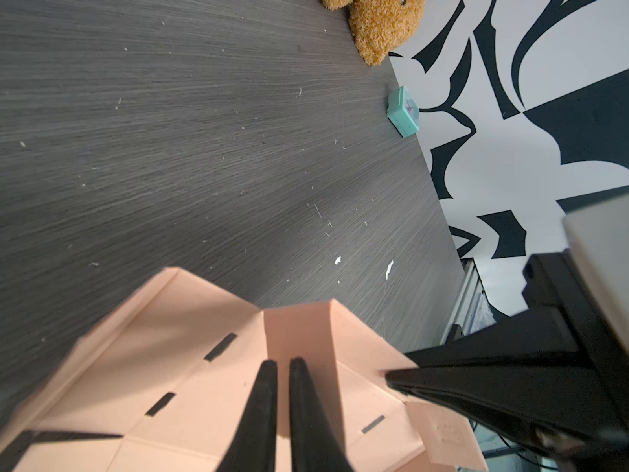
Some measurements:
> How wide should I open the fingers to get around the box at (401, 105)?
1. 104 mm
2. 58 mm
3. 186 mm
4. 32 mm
2.
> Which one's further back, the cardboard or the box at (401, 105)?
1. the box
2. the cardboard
1.
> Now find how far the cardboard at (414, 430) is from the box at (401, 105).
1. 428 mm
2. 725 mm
1.
